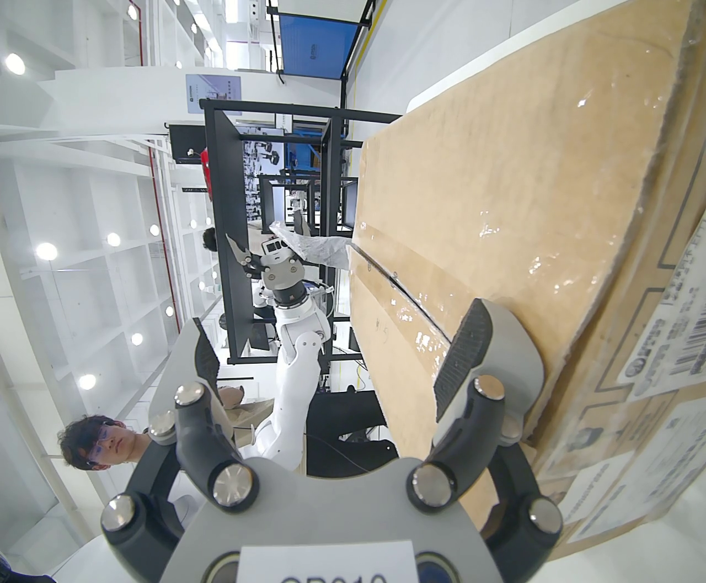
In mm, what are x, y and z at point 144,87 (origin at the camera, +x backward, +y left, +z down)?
(-3008, 2440, -2505)

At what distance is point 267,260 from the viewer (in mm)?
452

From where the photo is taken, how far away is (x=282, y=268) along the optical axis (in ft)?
1.505

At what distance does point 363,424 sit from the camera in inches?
39.23

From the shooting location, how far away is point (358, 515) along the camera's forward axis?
0.203 feet

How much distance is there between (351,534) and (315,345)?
472mm

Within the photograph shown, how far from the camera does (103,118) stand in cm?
309.7

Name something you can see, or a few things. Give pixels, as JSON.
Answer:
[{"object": "tape", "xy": [317, 247]}]

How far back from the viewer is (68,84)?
9.393 ft

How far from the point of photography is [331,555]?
58 millimetres

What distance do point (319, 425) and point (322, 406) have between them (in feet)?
0.205

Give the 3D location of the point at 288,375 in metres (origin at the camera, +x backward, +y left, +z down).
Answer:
(-0.543, 0.116, 0.169)

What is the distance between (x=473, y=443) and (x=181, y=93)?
437.5 centimetres

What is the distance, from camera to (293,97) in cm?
315.2
